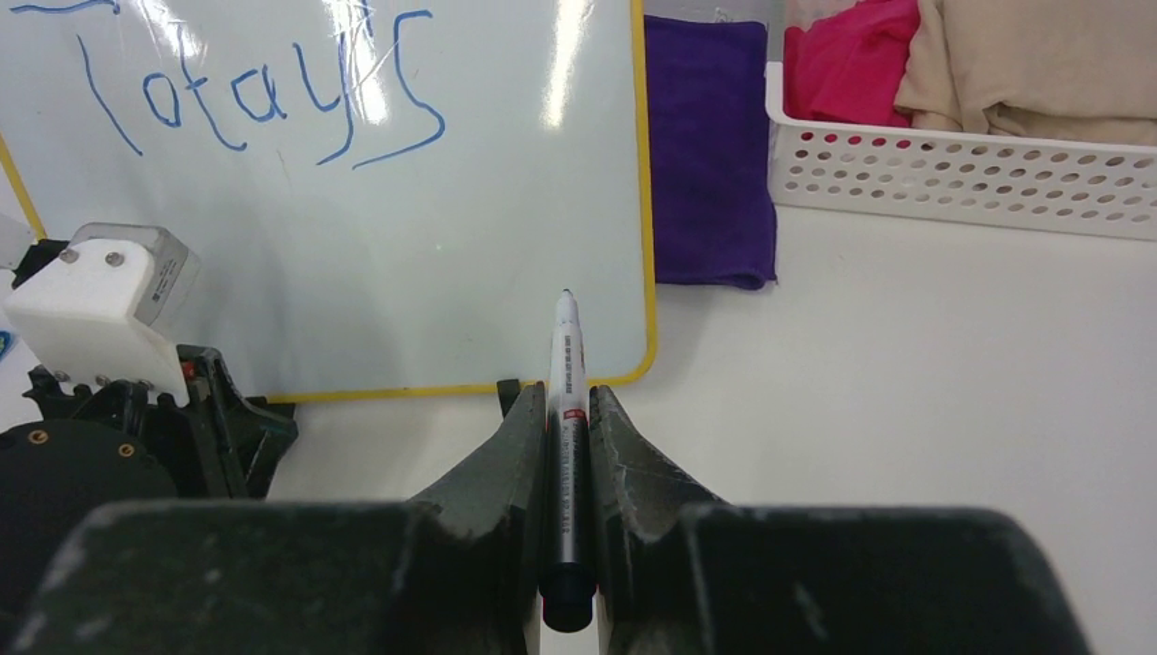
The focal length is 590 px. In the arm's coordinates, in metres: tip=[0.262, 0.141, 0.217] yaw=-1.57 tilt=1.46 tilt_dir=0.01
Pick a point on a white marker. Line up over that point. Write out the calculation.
White marker: at (569, 411)
Where the gripper would land: (569, 396)
Error right in the image ≈ 0.001 m
Error up in the image ≈ -0.009 m
Image right, in the arm's axes = (cos(yaw), sin(yaw)) = (cos(-1.57), sin(-1.57)) = (0.001, -1.000)
Image up, in the arm's axes = (-sin(yaw), cos(yaw)) = (1.000, 0.001)
Move = error right × image right + error up × image up = 0.001 × (0.001, -1.000) + (-0.009) × (1.000, 0.001) = (-0.009, -0.001) m
New position = tip + move = (0.262, 0.141) + (-0.009, -0.001) = (0.253, 0.140) m
Length of the move = √((-0.009)² + (-0.001)²) = 0.009 m
Lined up already (within 0.02 m)? 0.009 < 0.02, so yes
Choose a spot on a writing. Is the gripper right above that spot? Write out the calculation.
Writing: at (261, 96)
Where the gripper would land: (569, 396)
Error right in the image ≈ -0.151 m
Error up in the image ≈ 0.178 m
Image right, in the arm's axes = (cos(yaw), sin(yaw)) = (cos(-1.57), sin(-1.57)) = (0.001, -1.000)
Image up, in the arm's axes = (-sin(yaw), cos(yaw)) = (1.000, 0.001)
Move = error right × image right + error up × image up = -0.151 × (0.001, -1.000) + 0.178 × (1.000, 0.001) = (0.178, 0.151) m
New position = tip + move = (0.262, 0.141) + (0.178, 0.151) = (0.440, 0.292) m
Length of the move = √(0.178² + 0.151²) = 0.233 m
Lined up (within 0.02 m)? 0.233 ≥ 0.02, so no
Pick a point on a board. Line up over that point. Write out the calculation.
Board: at (411, 246)
Where the gripper would land: (569, 396)
Error right in the image ≈ -0.093 m
Error up in the image ≈ 0.136 m
Image right, in the arm's axes = (cos(yaw), sin(yaw)) = (cos(-1.57), sin(-1.57)) = (0.001, -1.000)
Image up, in the arm's axes = (-sin(yaw), cos(yaw)) = (1.000, 0.001)
Move = error right × image right + error up × image up = -0.093 × (0.001, -1.000) + 0.136 × (1.000, 0.001) = (0.136, 0.093) m
New position = tip + move = (0.262, 0.141) + (0.136, 0.093) = (0.398, 0.234) m
Length of the move = √(0.136² + 0.093²) = 0.165 m
Lined up already (within 0.02 m)? 0.165 ≥ 0.02, so no
